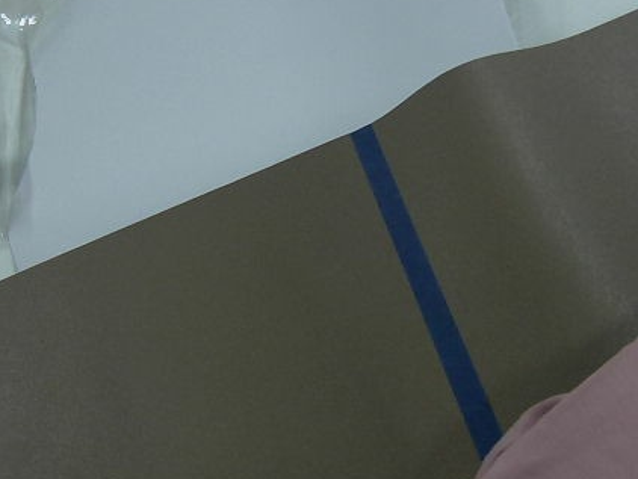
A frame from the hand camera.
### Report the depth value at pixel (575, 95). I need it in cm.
Approx. 28 centimeters

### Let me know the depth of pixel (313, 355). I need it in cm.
Approx. 26 centimeters

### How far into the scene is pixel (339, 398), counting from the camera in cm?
Approx. 25 centimeters

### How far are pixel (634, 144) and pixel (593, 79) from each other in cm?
Approx. 4 centimeters

